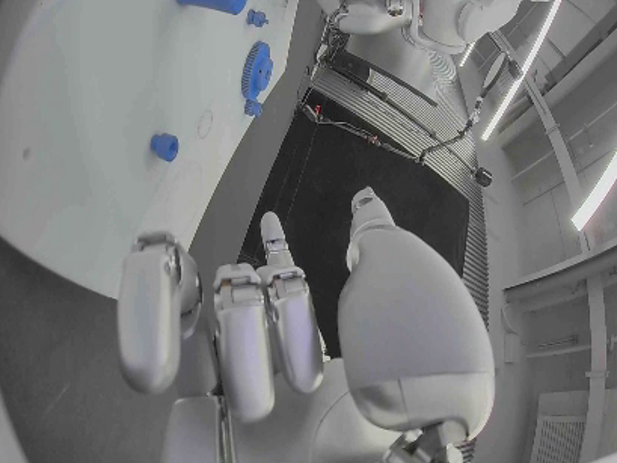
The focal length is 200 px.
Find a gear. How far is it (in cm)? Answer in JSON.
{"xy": [257, 70], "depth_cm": 19.7}
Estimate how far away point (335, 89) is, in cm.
119.7
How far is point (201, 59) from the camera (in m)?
0.113
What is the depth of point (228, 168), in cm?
26.4
